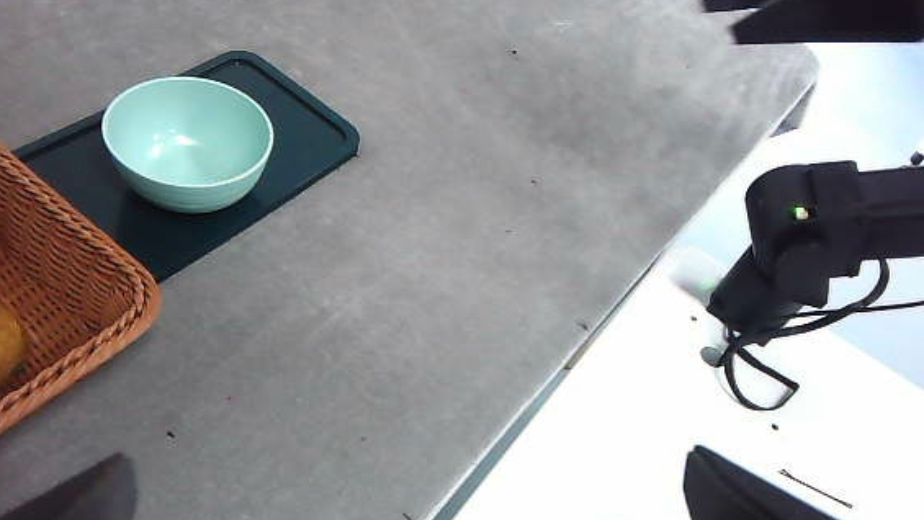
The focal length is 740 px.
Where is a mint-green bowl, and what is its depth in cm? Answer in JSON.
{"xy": [188, 141], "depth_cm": 60.8}
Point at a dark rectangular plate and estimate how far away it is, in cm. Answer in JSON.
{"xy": [295, 144], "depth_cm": 64.7}
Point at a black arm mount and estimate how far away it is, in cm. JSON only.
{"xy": [826, 226], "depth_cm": 50.9}
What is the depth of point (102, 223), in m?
0.55
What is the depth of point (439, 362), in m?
0.54
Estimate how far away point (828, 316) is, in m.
0.62
